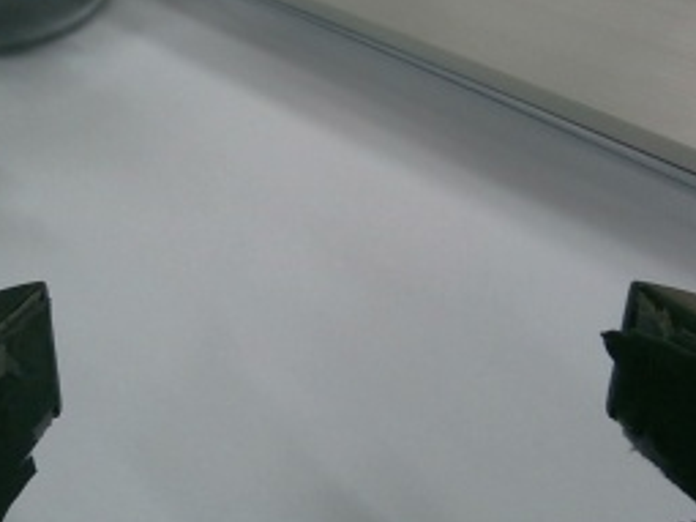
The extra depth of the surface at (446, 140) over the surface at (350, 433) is 95 mm.
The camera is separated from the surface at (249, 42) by 338 mm.
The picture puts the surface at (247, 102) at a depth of 299 mm.
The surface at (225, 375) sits 193 mm from the camera.
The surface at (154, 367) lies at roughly 195 mm from the camera.
